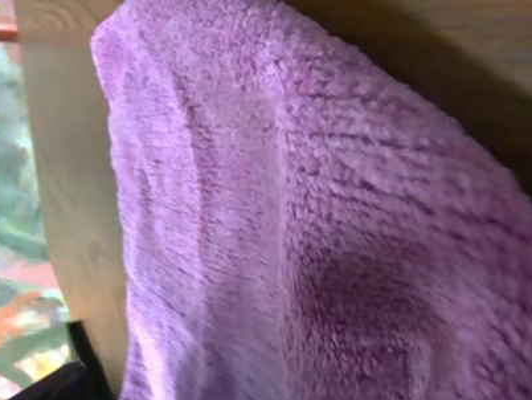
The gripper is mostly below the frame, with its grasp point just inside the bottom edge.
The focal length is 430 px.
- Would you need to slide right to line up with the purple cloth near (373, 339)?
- yes
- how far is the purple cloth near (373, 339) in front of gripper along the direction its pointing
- It's 0.9 centimeters.
